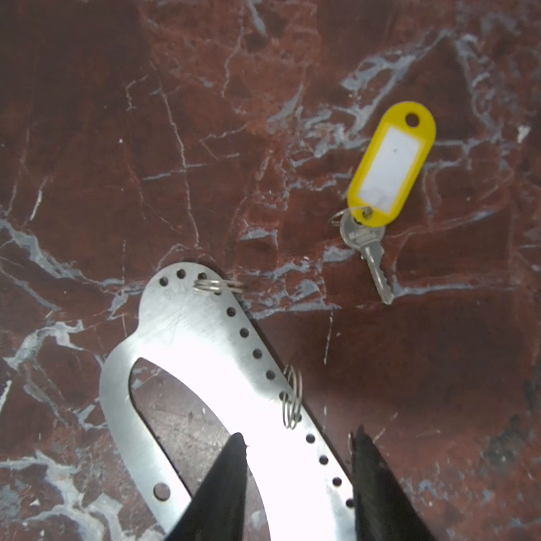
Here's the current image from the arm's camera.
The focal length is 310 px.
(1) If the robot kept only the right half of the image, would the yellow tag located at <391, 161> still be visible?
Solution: yes
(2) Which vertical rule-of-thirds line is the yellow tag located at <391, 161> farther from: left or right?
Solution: left
